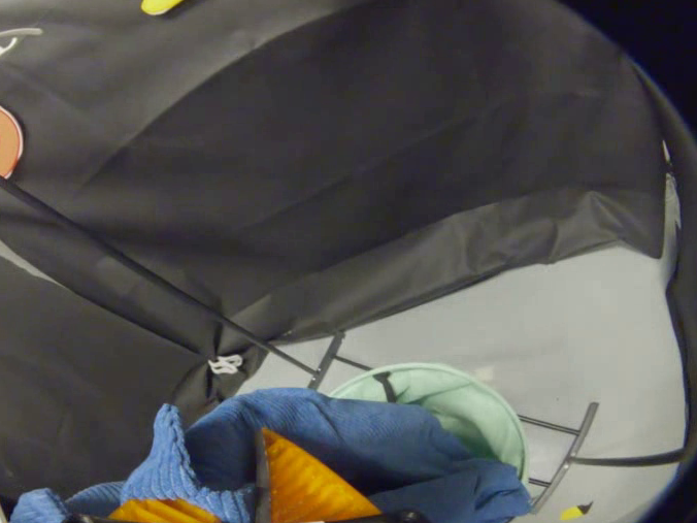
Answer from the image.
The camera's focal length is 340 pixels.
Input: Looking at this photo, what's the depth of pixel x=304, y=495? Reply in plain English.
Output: The estimated depth of pixel x=304, y=495 from the camera is 7.9 centimetres.
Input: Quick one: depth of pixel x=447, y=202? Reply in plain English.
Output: Seen from the camera, pixel x=447, y=202 lies at a depth of 83.1 centimetres.
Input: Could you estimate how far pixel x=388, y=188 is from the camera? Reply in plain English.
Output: The distance from the camera to pixel x=388, y=188 is 74.7 centimetres.
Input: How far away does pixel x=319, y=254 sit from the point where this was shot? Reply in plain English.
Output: The camera is separated from pixel x=319, y=254 by 87.2 centimetres.
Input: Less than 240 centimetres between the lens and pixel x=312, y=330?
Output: Yes.
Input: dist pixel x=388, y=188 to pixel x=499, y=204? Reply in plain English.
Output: Pixel x=388, y=188 and pixel x=499, y=204 are 38.9 centimetres apart.
